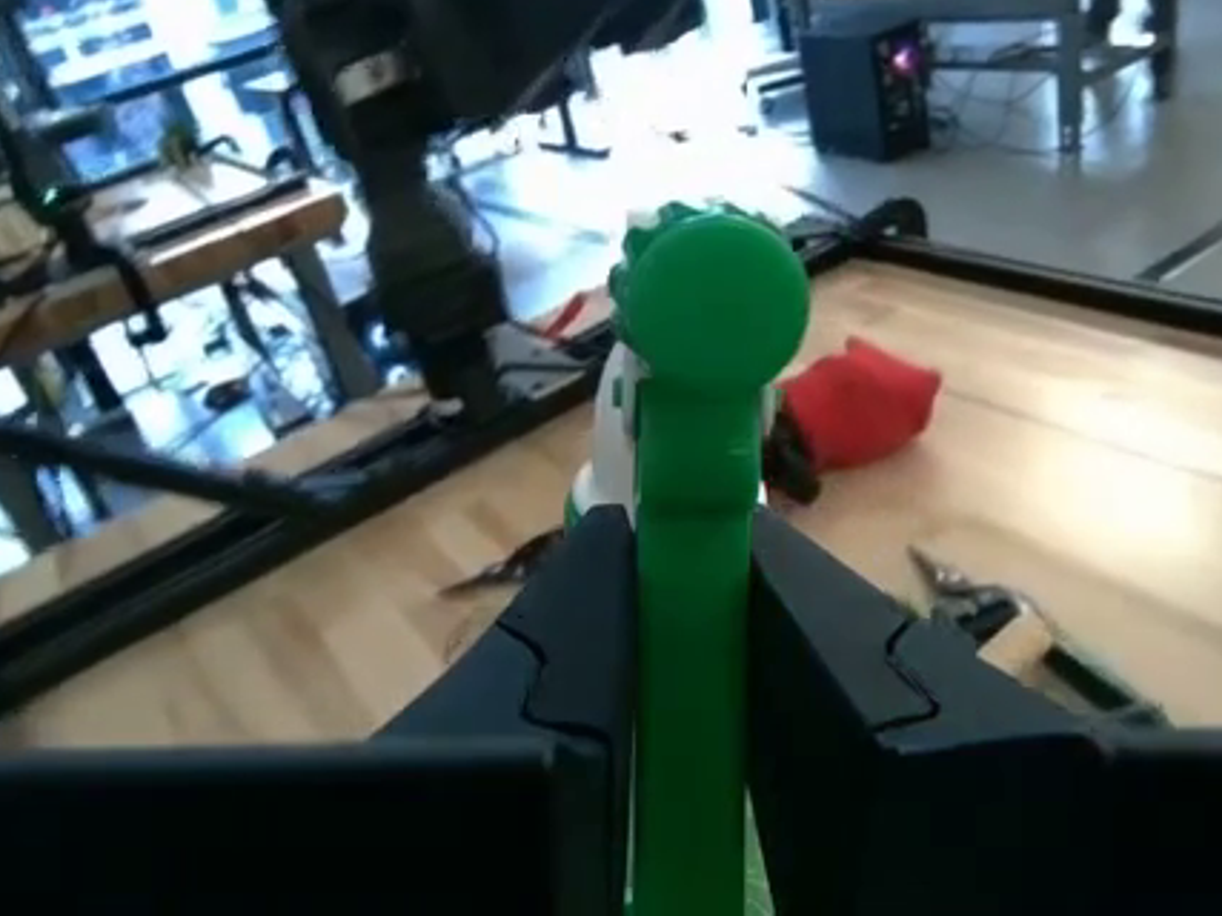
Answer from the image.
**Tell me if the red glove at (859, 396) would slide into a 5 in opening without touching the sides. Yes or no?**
yes

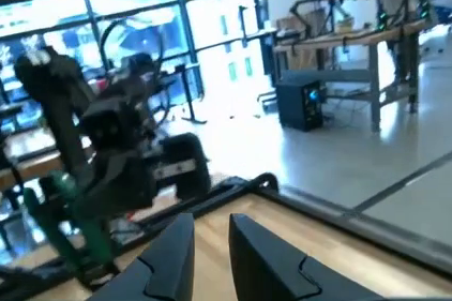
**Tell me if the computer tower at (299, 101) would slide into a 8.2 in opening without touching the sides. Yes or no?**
no

